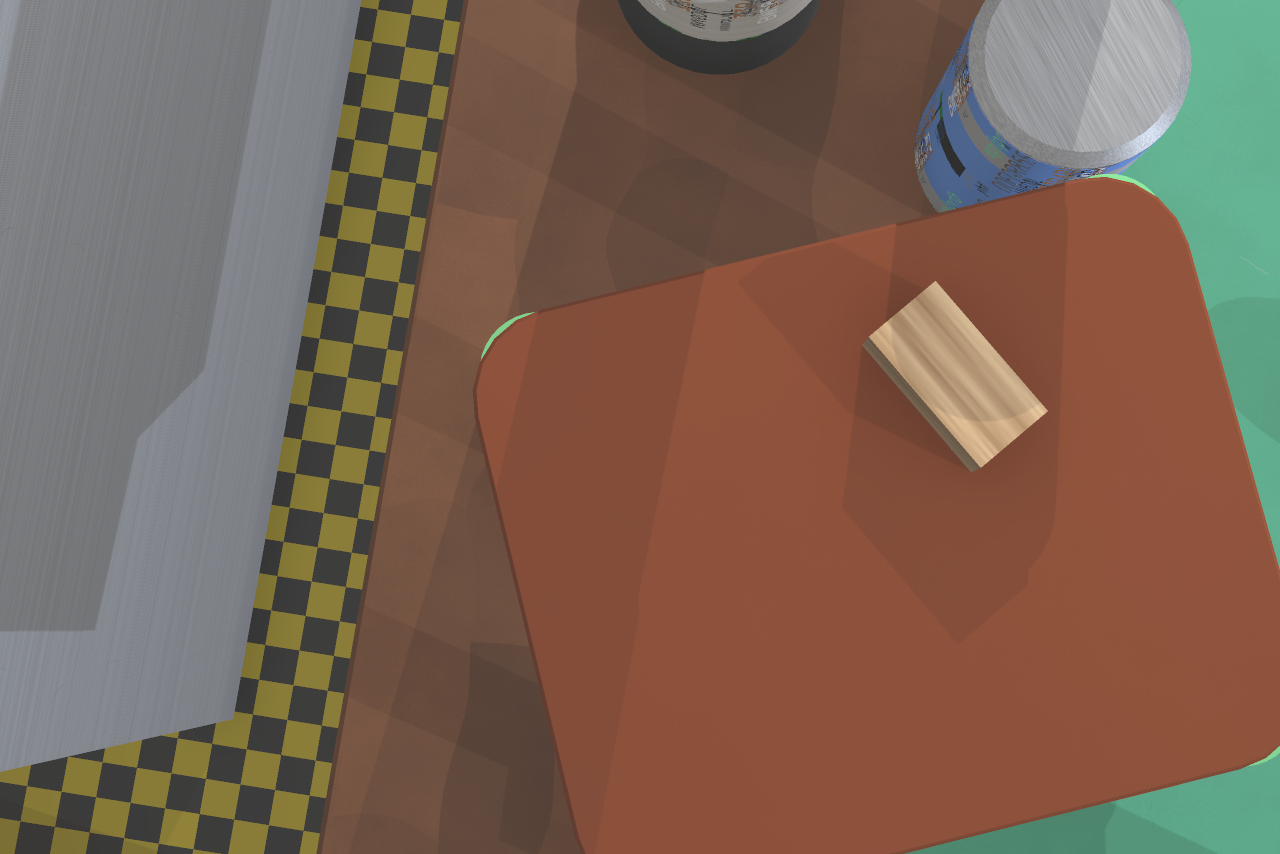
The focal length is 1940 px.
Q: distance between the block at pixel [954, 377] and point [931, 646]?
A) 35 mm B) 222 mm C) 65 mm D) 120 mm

C) 65 mm

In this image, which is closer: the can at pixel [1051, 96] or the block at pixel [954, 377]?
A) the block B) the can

A) the block

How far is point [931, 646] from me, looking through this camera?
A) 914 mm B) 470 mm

B) 470 mm

